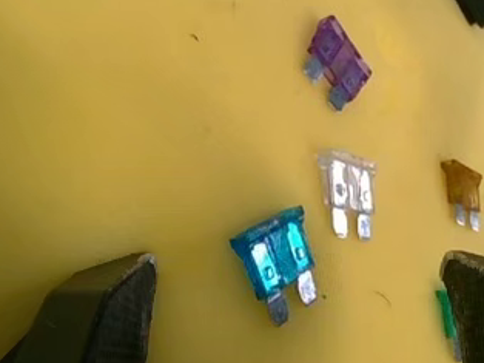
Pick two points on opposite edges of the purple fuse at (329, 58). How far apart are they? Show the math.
True size ≈ 1.8 cm
Edge pixels: (314, 36), (355, 96)
Size in pixels = √((355 - 314)² + (96 - 36)²) = 73 px
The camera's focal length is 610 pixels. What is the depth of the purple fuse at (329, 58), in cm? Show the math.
Distance from the camera = focal length · true size / size in pixels = 610 · 1.8 / 73 = 15.0 cm
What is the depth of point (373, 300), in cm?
14.0
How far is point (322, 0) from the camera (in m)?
0.158
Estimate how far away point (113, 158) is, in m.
0.098
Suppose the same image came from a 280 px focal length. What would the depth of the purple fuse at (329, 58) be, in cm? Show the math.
Distance from the camera = focal length · true size / size in pixels = 280 · 1.8 / 73 = 6.9 cm
